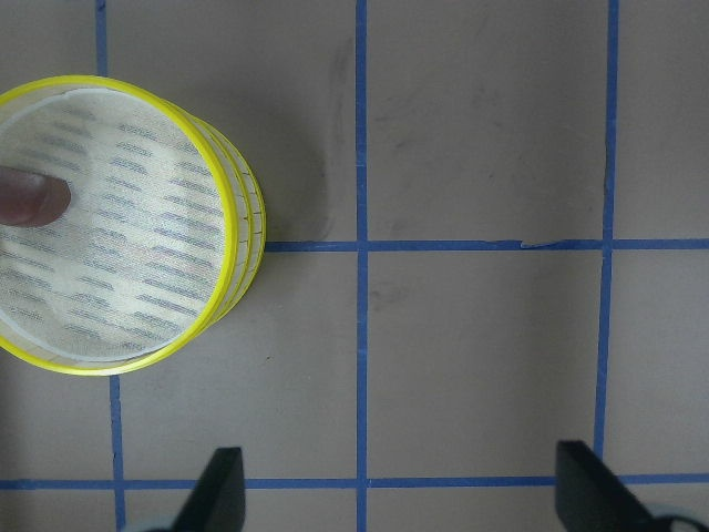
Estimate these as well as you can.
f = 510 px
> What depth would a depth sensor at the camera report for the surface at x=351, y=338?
499 millimetres
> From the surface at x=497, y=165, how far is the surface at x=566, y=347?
190 millimetres
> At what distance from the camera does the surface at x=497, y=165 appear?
484 millimetres
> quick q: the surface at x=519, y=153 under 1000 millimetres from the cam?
yep
